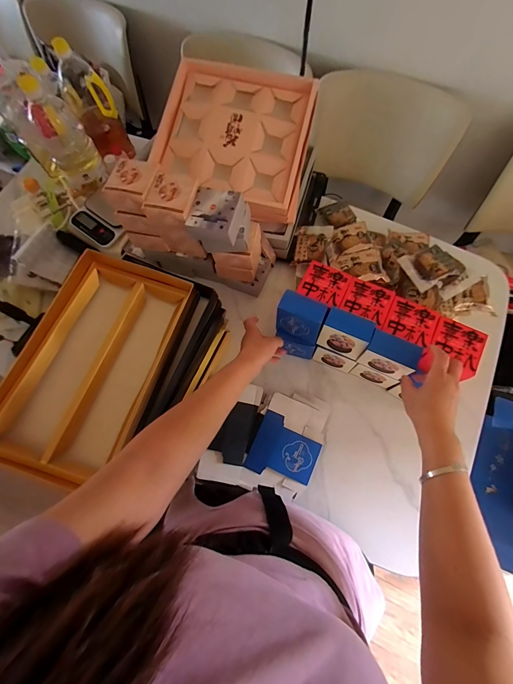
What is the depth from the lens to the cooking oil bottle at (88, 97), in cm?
77.1
